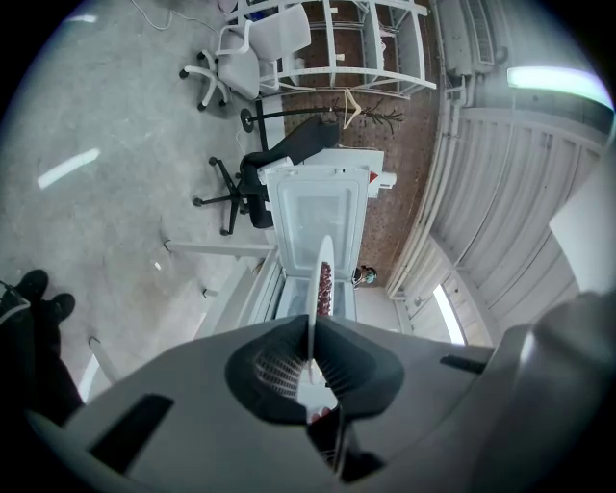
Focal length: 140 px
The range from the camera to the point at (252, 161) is 87 cm.
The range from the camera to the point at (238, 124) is 112 cm.
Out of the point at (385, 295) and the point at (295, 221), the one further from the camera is the point at (385, 295).
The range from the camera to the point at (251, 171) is 89 cm.
